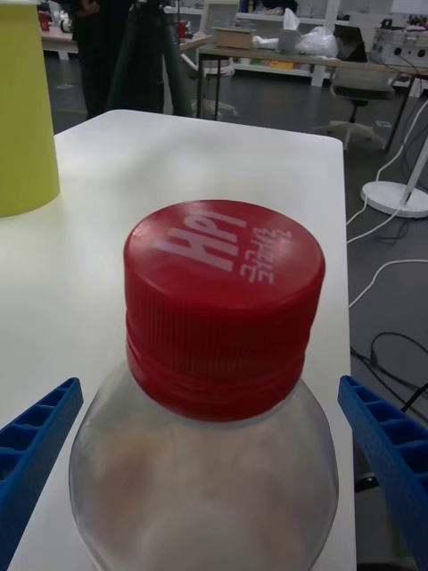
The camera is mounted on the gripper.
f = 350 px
Find the distance between the spot at pixel (374, 305) and the camera. No need to be exact.
5 feet.
From the camera, how far is the spot at pixel (366, 322)? No need to be exact.
About 5 feet from the camera.
If I'm looking through this camera, how far away is the spot at pixel (373, 19)? No need to be exact.
Looks like 8 feet.
Q: distance between the spot at pixel (374, 305) and the spot at pixel (340, 116)? No need to be exact.
Roughly 11 feet.
Report the depth value at the spot at pixel (340, 116). No need to be exact.
Depth: 13 feet.
For my depth test, please say which of the spot at pixel (49, 222) and the spot at pixel (337, 312) is the farther object.
The spot at pixel (49, 222).
The spot at pixel (373, 19) to the spot at pixel (337, 312), how far? No need to be exact.
approx 10 feet
